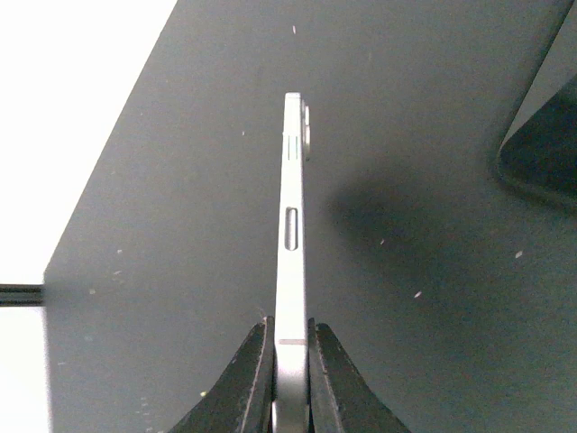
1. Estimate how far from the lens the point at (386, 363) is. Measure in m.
0.172 metres
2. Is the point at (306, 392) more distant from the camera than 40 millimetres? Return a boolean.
true
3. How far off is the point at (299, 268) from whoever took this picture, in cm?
9.3 centimetres
